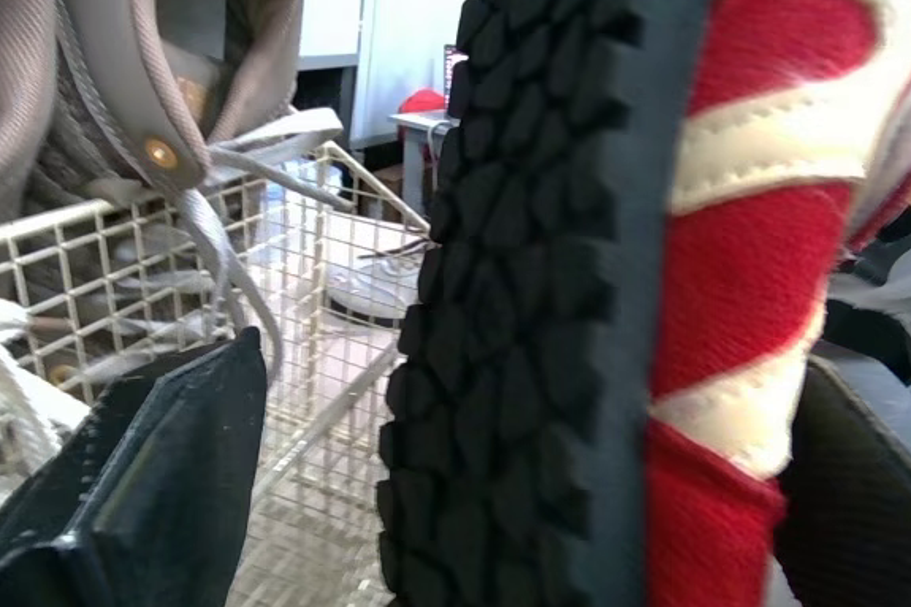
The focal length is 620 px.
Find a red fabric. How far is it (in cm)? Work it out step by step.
Location: (712, 517)
Opposite edges: (648, 557), (769, 557)
Size in pixels = 769 - 648 = 121 px
Real size ≈ 1.2 cm
Depth = focal length · real size / size in pixels = 620 · 1.2 / 121 = 6.1 cm
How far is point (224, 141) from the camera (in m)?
0.199
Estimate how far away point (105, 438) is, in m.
0.064
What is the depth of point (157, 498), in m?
0.061
